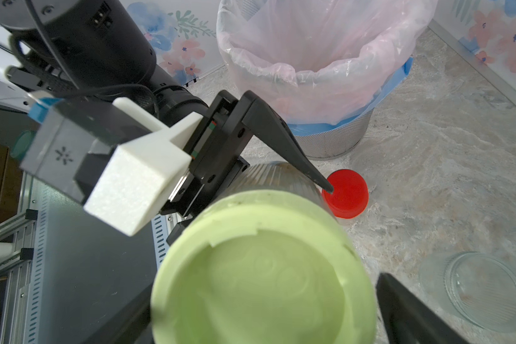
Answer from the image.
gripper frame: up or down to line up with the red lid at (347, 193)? down
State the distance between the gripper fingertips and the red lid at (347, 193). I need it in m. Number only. 0.254
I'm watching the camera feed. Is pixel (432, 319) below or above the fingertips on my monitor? below
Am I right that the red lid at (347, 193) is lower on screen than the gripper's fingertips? no
